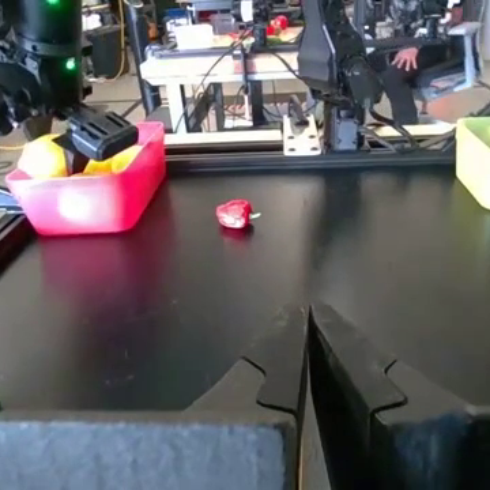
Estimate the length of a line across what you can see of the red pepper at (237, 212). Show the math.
Physical size ≈ 3.7 cm
Opposite edges: (219, 222), (251, 206)
Size in pixels = √((251 − 219)² + (222 − 206)²) = 36 px
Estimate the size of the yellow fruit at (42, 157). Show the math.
Physical size ≈ 4.1 cm
Opposite edges: (42, 136), (42, 177)
Size in pixels = 177 − 136 = 41 px
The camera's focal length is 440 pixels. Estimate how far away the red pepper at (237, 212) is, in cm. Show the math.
Distance = focal length × physical size ÷ size in pixels = 440 × 3.7 ÷ 36 = 45.2 cm
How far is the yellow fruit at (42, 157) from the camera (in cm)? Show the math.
Distance = focal length × physical size ÷ size in pixels = 440 × 4.1 ÷ 41 = 44.0 cm
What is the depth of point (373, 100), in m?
0.544
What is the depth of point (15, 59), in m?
0.373
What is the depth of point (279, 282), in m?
0.379
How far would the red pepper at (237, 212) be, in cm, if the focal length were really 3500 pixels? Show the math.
Distance = focal length × physical size ÷ size in pixels = 3500 × 3.7 ÷ 36 = 359.7 cm
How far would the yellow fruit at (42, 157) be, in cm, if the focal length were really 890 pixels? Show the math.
Distance = focal length × physical size ÷ size in pixels = 890 × 4.1 ÷ 41 = 89.0 cm
